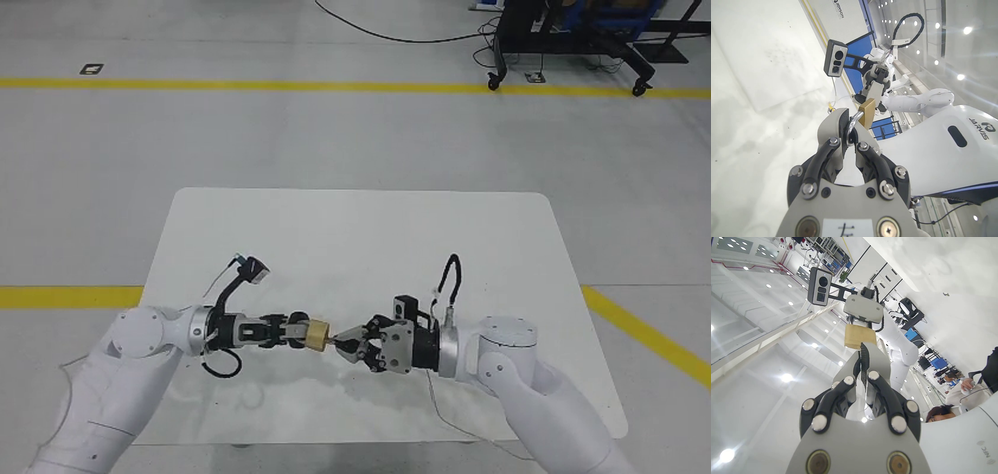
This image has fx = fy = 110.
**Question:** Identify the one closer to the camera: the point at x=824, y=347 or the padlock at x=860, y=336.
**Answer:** The padlock at x=860, y=336 is the nearer one.

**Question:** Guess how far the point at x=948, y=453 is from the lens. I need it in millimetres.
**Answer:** Somewhere near 190 mm.

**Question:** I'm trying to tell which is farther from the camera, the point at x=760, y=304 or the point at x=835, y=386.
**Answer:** The point at x=760, y=304 is deeper.

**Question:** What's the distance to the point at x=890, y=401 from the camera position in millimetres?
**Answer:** It's 68 mm away.

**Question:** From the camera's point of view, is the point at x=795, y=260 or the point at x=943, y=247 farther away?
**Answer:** The point at x=795, y=260 is further away.

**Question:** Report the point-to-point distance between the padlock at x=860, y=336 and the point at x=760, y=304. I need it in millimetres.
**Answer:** Around 4672 mm.

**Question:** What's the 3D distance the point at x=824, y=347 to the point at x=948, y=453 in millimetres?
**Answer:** About 4501 mm, straight-line.

